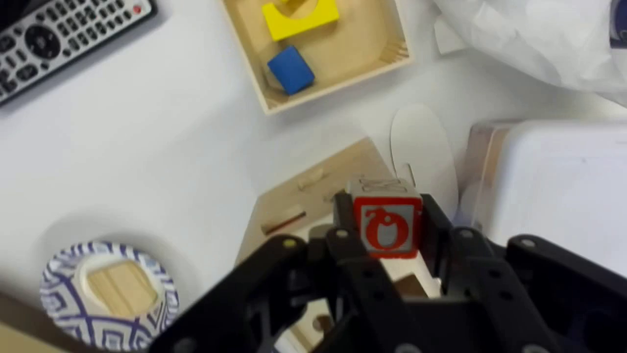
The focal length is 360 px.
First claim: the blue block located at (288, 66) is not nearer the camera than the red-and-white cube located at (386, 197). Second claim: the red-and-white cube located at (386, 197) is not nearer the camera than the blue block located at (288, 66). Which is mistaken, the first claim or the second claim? the second claim
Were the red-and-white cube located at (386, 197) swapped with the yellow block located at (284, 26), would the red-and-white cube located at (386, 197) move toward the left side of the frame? yes
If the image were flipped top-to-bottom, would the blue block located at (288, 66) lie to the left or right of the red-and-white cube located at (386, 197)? left
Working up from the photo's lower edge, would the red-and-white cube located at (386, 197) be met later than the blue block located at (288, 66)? no
